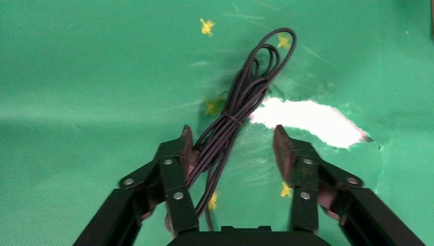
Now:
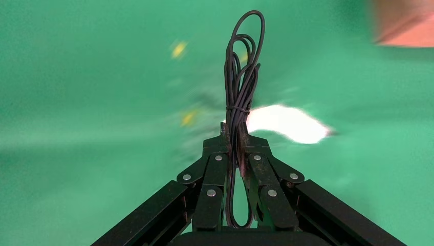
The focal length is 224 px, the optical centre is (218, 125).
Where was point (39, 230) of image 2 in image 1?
[49, 203]
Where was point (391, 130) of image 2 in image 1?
out of view
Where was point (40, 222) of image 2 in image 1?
[50, 195]
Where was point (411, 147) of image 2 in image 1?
out of view
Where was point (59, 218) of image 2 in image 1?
[71, 192]
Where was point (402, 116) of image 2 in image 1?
out of view
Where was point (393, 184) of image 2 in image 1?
out of view
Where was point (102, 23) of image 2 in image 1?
out of view
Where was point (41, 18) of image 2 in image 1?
out of view
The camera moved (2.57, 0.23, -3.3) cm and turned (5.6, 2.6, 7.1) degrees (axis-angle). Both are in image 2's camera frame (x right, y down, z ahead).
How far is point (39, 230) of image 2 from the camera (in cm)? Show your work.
In image 1: (49, 203)
Lens distortion: small
With the camera's turn undone = (49, 203) rotated by (-5.6, -2.6, -7.1) degrees = (38, 255)
Shift in y = 255 - 230 = 25 px
Pixels from centre = 255 - 125 = 130 px
Depth = (focal length × move down - pixels from centre × move ahead) / shift = (224 × 0.23 - 130 × (-3.3)) / 25 = (51.52 - (-429)) / 25 = 480.52 / 25 = 19.2 cm
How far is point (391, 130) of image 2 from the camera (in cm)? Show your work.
In image 1: out of view, so can't triangulate
Depth ≈ 26.9 cm
